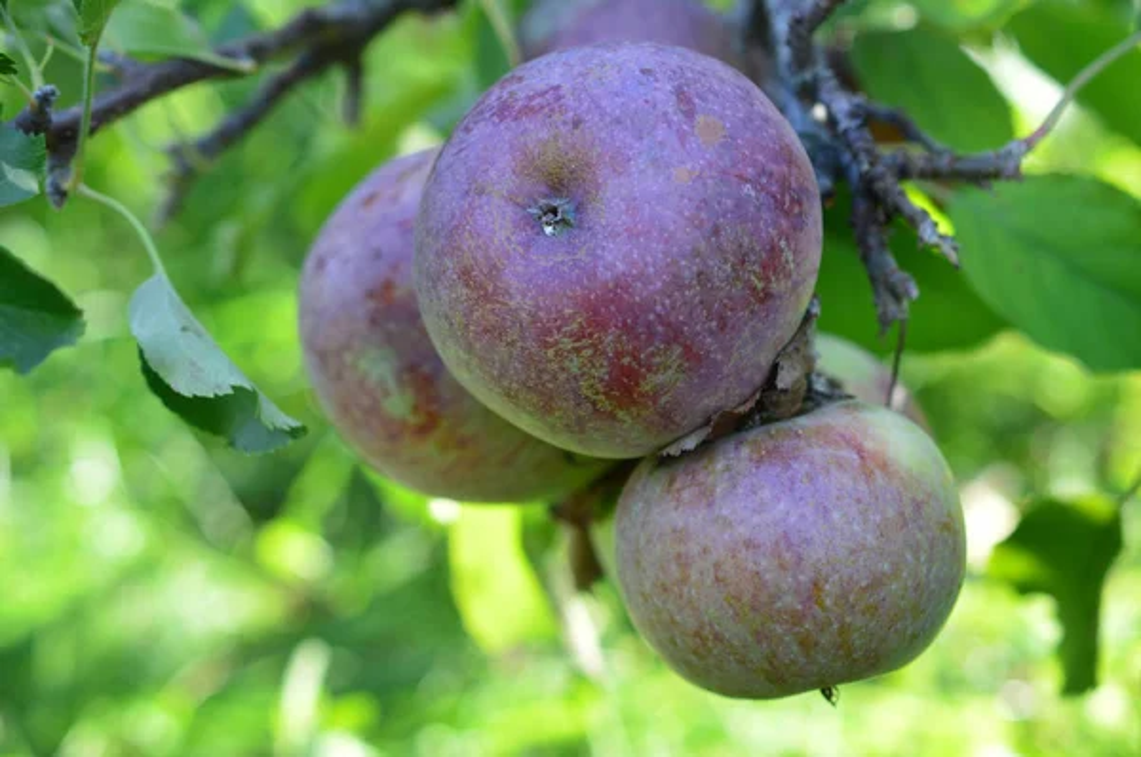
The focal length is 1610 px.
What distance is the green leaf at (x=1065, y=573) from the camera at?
379 mm
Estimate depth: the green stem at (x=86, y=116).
295 mm
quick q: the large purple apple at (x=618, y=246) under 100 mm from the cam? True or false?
false
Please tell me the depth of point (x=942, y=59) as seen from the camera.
399 mm
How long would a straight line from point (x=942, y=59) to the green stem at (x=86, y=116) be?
211 mm
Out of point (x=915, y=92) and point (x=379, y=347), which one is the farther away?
point (x=915, y=92)
